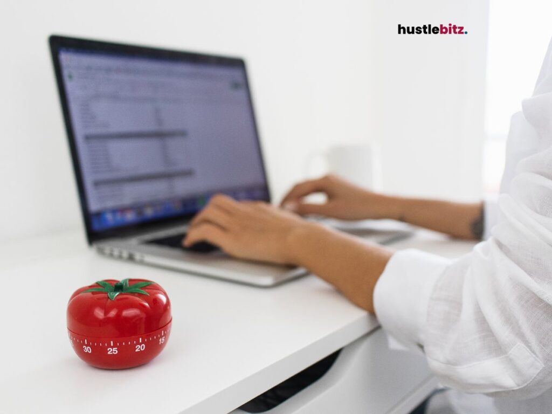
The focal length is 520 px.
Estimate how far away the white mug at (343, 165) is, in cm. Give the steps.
Endpoints: (307, 159), (381, 173)
Real size: about 16.4 cm
Apparent size = sqrt((381 - 307)^2 + (173 - 159)^2) = 75 px
Depth = focal length * real size / apparent size = 520 * 16.4 / 75 = 113.7 cm
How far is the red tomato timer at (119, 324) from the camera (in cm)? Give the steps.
Endpoints: (66, 323), (171, 323)
Real size: about 7.9 cm
Apparent size = 171 - 66 = 105 px
Depth = focal length * real size / apparent size = 520 * 7.9 / 105 = 39.1 cm
